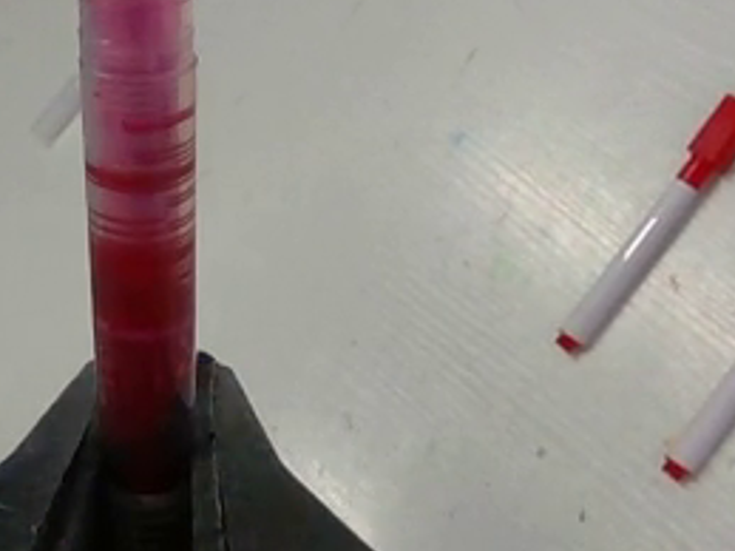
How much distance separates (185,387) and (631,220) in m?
0.325

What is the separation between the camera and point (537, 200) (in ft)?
1.439

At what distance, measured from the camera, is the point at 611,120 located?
434 millimetres

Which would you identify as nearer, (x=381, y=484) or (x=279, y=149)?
(x=381, y=484)

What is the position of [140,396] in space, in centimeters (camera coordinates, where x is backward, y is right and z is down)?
(-11.5, -2.4, 1.3)

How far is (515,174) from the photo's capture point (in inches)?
17.55

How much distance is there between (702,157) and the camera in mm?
406

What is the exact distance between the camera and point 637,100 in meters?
0.432

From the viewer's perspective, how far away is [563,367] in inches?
16.43

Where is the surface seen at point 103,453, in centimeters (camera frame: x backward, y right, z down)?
(-10.5, -2.5, 1.7)

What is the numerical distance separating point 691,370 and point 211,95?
0.823ft

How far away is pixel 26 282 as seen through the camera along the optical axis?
54.9 centimetres

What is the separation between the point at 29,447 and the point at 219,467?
1.9 cm

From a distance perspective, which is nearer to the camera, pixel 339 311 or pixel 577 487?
pixel 577 487

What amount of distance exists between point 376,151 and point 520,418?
0.129 m

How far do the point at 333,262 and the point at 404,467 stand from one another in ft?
0.299

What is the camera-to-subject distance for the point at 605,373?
411mm

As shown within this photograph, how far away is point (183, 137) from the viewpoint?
105 mm

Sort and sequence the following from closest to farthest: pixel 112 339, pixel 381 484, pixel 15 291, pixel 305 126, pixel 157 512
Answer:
1. pixel 157 512
2. pixel 112 339
3. pixel 381 484
4. pixel 305 126
5. pixel 15 291

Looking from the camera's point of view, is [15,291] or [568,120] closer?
[568,120]

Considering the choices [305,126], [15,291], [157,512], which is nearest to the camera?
[157,512]

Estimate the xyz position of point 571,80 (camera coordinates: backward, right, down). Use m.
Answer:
(-0.446, 0.078, -0.075)

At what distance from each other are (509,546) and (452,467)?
35 millimetres
